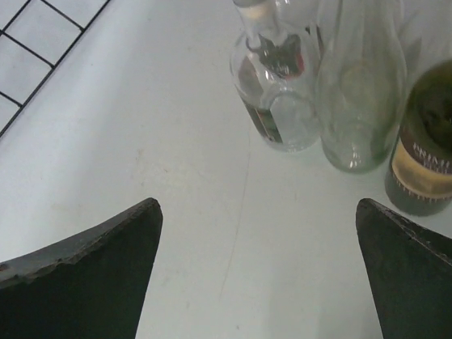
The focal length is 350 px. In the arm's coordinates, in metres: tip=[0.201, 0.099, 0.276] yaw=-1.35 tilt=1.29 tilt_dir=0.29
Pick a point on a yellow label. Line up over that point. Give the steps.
Yellow label: at (430, 179)
Spot straight below the gripper: (318, 270)
Offset right in the picture ≈ 0.106 m
Offset up in the picture ≈ 0.054 m
Picture right, in the arm's axes = (cos(yaw), sin(yaw)) = (cos(-1.35), sin(-1.35)) = (0.219, -0.976)
Picture up, in the arm's axes = (-sin(yaw), cos(yaw)) = (0.976, 0.219)
Move = offset right · picture right + offset up · picture up = 0.106 · (0.219, -0.976) + 0.054 · (0.976, 0.219) = (0.076, -0.092) m
Goal = tip + move = (0.201, 0.099) + (0.076, -0.092) = (0.277, 0.007) m
Distance to move = √(0.076² + (-0.092)²) = 0.119 m
Lined up to begin with (within 0.02 m)? 0.119 ≥ 0.02, so no
